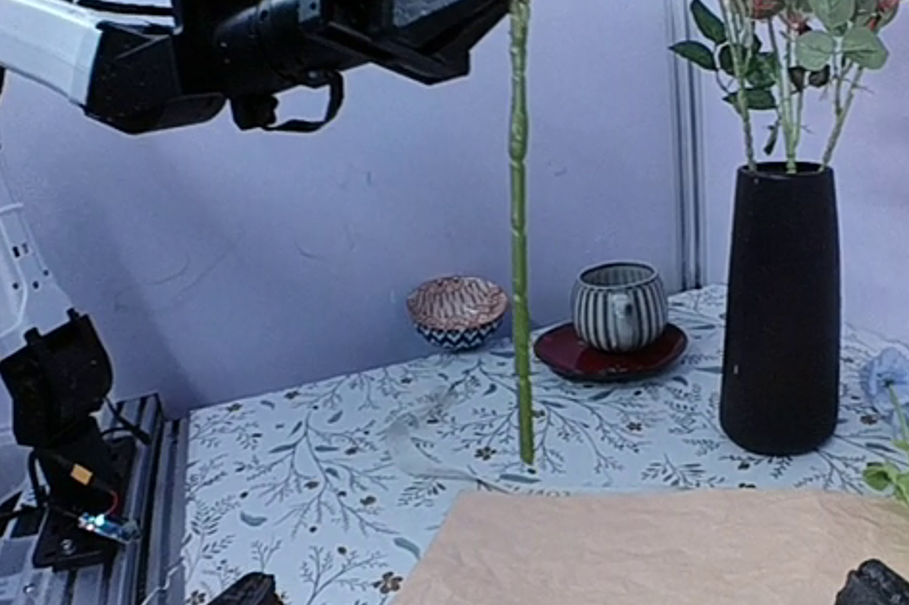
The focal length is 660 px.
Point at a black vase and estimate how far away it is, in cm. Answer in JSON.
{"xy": [784, 295], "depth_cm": 43.6}
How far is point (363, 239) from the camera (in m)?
0.732
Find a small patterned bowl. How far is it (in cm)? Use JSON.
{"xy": [463, 299], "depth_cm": 78.9}
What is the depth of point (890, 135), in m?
0.613
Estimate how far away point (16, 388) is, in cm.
36.7
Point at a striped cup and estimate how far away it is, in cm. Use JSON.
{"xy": [621, 309], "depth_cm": 62.2}
